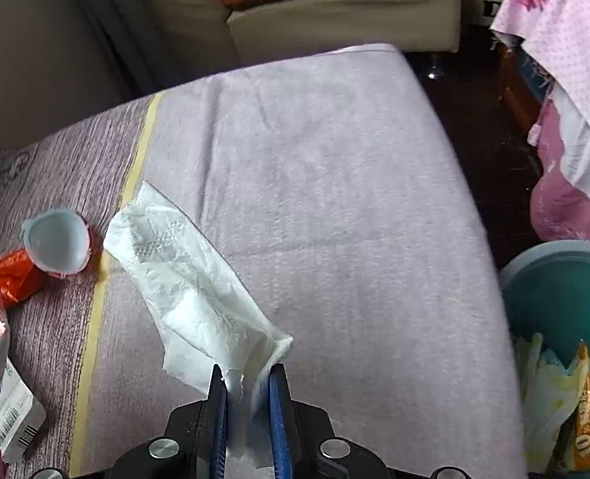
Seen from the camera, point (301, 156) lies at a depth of 11 in.
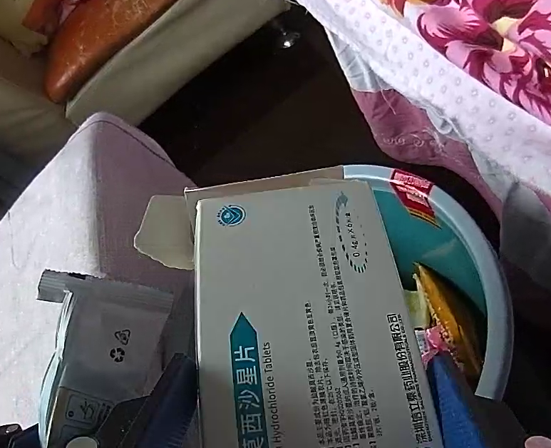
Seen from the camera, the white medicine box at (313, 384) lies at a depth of 4 in.
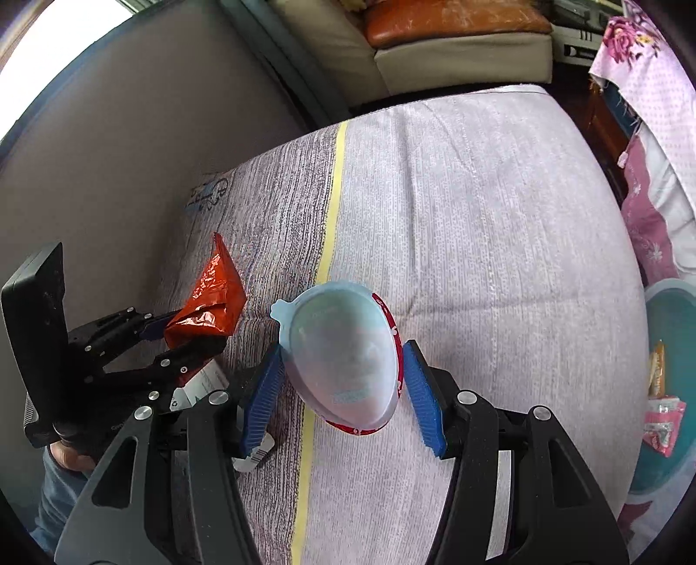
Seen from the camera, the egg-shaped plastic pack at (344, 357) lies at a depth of 5 in.
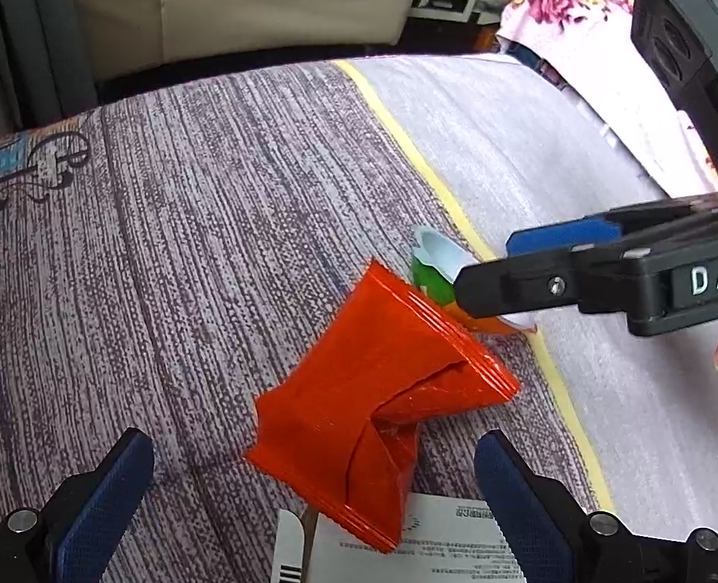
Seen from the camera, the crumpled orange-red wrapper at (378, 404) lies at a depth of 5 in.
